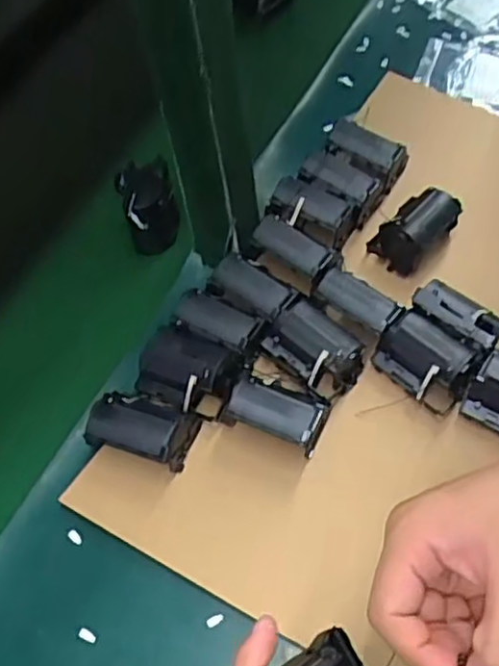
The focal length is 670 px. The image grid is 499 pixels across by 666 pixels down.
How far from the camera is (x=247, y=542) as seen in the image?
450 mm

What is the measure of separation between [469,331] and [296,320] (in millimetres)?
126

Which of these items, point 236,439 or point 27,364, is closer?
point 236,439

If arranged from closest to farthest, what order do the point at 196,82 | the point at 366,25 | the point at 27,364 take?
the point at 196,82
the point at 27,364
the point at 366,25

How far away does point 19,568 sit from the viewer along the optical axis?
1.496ft

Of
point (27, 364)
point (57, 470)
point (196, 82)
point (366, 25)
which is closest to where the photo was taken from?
point (196, 82)

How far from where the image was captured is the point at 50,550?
45.8 centimetres

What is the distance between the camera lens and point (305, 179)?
1.891 ft

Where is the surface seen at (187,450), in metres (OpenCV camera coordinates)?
(-0.044, 0.087, 0.486)

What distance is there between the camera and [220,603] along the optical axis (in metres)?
0.428

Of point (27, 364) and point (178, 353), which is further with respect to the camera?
point (27, 364)

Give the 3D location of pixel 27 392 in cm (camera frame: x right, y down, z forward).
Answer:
(-21.1, 5.9, 66.1)

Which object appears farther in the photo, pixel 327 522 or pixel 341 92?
pixel 341 92

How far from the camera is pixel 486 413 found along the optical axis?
0.475 m

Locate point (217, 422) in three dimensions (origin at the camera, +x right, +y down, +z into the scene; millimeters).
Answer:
(-23, 67, 493)

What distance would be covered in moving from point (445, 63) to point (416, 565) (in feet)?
1.922

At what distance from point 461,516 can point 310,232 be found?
1.071 ft

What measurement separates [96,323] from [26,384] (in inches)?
3.66

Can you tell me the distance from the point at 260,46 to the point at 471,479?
0.666m

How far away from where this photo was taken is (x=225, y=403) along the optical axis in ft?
1.615

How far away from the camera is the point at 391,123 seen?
645 mm

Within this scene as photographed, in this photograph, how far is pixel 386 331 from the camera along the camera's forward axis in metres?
0.498

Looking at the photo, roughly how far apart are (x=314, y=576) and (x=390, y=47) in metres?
0.546
